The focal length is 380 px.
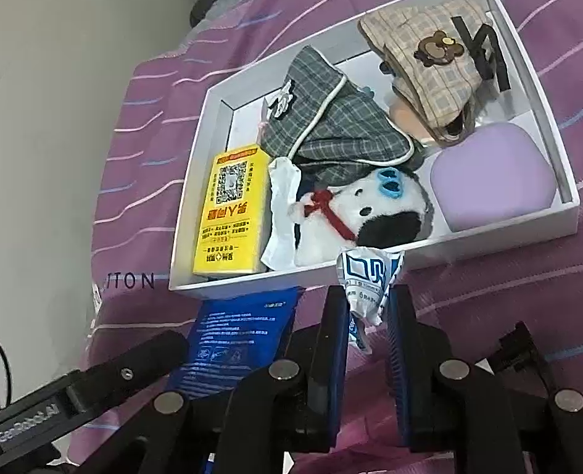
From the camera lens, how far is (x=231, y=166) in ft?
0.949

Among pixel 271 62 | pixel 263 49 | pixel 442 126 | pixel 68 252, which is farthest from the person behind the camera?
pixel 68 252

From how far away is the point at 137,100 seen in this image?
1.456ft

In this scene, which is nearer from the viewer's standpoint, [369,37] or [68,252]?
[369,37]

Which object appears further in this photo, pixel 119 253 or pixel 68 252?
pixel 68 252

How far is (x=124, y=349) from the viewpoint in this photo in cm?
28.9

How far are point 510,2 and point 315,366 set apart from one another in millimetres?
275

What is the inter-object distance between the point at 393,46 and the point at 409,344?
0.179 meters

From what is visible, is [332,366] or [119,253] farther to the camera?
[119,253]

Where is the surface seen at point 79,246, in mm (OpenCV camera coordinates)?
(-323, 22, 510)

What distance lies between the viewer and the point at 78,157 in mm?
521

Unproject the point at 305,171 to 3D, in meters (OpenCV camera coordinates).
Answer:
(0.008, -0.041, 0.234)

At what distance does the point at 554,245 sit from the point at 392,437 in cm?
11.6

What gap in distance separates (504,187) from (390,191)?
58 millimetres

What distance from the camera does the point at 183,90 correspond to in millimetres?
363

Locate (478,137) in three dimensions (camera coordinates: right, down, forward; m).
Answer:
(0.099, -0.053, 0.180)

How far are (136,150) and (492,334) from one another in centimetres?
39.2

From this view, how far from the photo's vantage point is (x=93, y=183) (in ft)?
1.778

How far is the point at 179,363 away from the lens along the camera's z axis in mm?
177

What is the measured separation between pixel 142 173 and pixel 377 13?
269 millimetres

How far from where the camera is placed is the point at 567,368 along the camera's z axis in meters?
0.128

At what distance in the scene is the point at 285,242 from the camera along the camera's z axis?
24.4 centimetres

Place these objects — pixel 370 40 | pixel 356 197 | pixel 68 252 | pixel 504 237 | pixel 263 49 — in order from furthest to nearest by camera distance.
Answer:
pixel 68 252 → pixel 263 49 → pixel 370 40 → pixel 356 197 → pixel 504 237
